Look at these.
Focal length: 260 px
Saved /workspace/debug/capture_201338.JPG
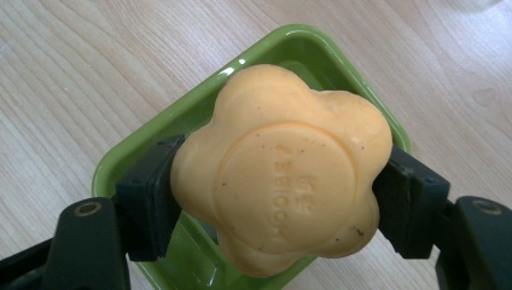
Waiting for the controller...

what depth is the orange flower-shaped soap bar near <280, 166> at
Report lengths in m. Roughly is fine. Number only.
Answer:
0.06
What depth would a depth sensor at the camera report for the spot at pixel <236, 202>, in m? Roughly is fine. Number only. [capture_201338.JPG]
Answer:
0.06
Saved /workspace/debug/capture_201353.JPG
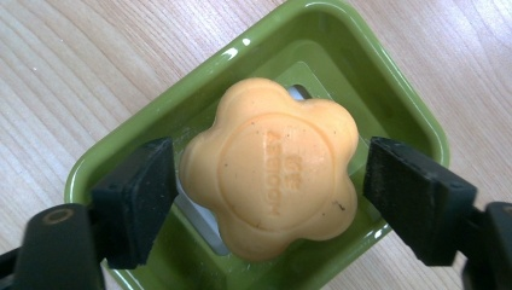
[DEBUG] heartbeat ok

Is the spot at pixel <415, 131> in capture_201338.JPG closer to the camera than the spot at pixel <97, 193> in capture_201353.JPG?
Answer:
no
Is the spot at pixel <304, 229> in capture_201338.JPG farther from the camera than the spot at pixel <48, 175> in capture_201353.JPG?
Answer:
no
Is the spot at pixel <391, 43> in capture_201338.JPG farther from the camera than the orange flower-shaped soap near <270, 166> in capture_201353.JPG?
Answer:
yes
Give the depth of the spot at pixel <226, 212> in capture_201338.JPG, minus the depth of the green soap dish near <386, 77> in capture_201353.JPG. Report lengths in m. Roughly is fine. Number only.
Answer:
-0.04
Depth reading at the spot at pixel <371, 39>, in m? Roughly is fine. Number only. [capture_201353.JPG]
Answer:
0.10
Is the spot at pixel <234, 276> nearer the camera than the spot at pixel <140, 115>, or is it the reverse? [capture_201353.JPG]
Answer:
spot at pixel <140, 115>
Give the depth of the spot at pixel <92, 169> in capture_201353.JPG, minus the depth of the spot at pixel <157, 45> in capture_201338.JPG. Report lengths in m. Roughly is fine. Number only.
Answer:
-0.06
